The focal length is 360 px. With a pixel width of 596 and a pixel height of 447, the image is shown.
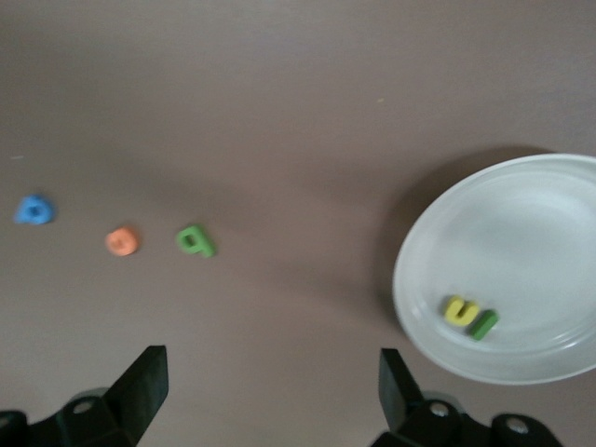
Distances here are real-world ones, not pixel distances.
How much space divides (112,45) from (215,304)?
24.0 cm

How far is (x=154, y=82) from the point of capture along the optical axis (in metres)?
0.28

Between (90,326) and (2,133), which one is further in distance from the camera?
(90,326)

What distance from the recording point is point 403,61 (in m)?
0.25

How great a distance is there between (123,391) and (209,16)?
251mm

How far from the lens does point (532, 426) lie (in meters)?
0.09

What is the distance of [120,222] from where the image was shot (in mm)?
334

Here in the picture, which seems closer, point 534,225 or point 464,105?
point 464,105

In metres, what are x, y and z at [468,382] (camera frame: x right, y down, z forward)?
(0.163, 0.152, 0.345)

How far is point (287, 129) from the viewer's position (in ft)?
0.92

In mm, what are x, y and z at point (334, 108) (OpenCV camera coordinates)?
(26, -88, 271)

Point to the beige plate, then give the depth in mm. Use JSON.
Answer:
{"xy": [521, 234], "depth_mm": 281}

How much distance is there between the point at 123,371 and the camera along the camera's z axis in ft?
1.34

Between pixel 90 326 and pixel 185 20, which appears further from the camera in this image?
pixel 90 326

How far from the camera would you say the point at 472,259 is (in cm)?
29.4

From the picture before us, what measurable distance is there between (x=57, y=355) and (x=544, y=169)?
1.700 ft

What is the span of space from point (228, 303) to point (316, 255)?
0.337 ft

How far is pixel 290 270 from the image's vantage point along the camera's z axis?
328 millimetres
